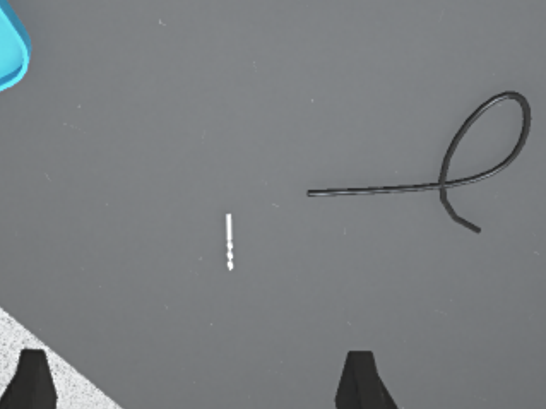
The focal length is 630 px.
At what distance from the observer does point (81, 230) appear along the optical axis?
21.14 inches

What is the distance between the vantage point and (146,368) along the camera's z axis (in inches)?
26.50

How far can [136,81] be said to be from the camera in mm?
459

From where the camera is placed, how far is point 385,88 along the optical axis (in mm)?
497

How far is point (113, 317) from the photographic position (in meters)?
0.613

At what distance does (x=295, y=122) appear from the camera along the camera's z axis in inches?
19.80

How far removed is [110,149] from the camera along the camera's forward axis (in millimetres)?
491

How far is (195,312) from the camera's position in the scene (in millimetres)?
626

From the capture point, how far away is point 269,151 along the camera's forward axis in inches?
20.33
